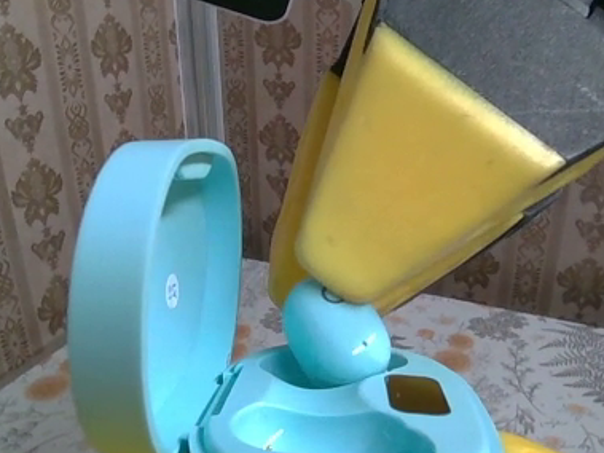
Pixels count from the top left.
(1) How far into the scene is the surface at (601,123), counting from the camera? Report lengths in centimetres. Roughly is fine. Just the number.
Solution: 9
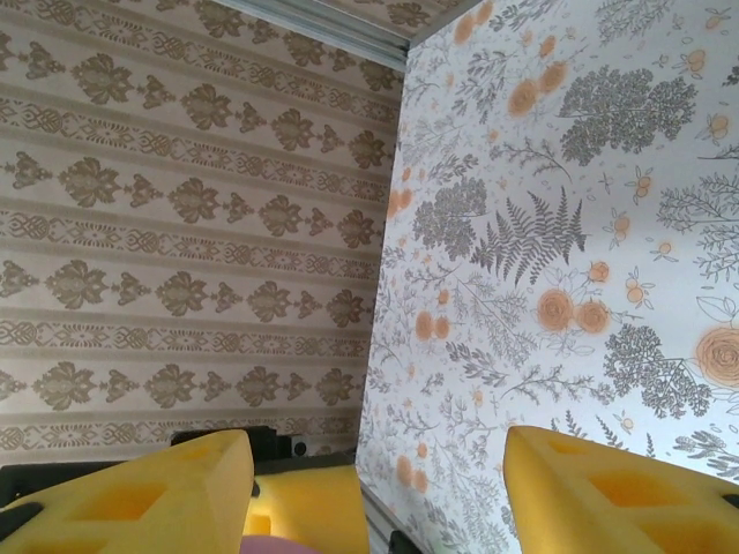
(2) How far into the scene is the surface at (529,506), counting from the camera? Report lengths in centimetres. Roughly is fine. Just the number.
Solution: 8
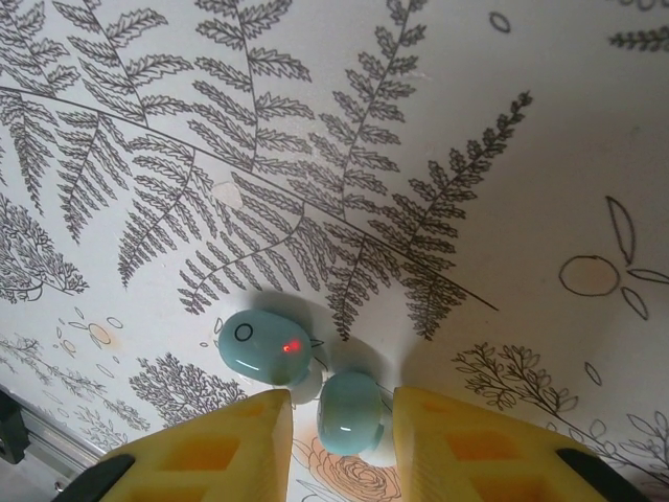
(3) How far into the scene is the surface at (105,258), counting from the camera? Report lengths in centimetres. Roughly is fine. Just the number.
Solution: 11
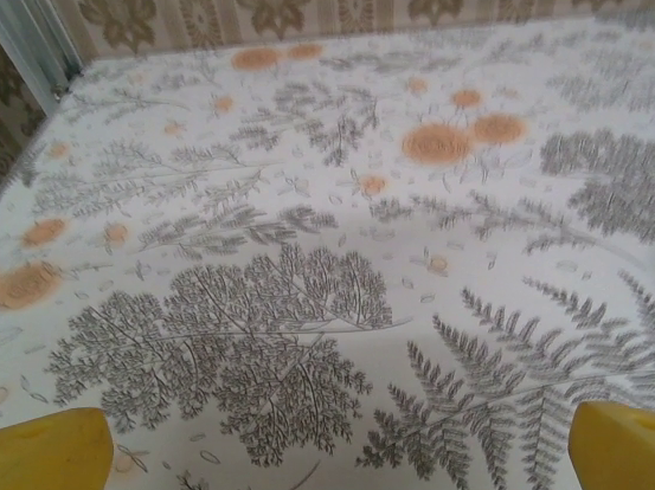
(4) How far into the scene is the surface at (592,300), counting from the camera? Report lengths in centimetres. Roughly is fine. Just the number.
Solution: 20
